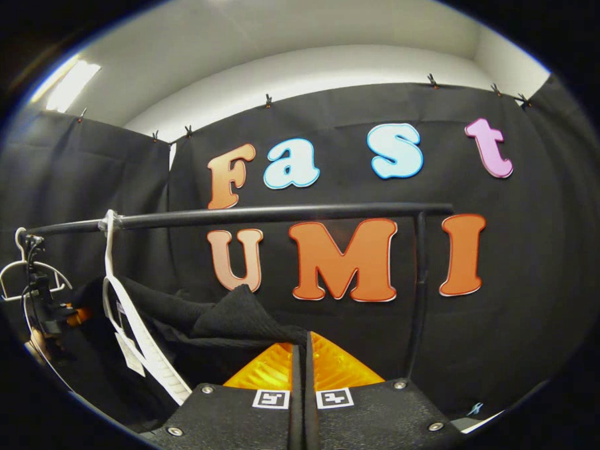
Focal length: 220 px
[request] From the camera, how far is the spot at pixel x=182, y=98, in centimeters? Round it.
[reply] Around 132 cm
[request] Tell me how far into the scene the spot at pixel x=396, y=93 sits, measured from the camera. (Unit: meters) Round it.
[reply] Around 0.68 m
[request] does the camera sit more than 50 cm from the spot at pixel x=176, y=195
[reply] Yes
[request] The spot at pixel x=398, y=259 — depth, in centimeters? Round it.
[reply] Around 67 cm
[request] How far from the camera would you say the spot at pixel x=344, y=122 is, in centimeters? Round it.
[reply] Around 76 cm
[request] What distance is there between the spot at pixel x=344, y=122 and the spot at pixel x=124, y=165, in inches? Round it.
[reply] Around 45 in
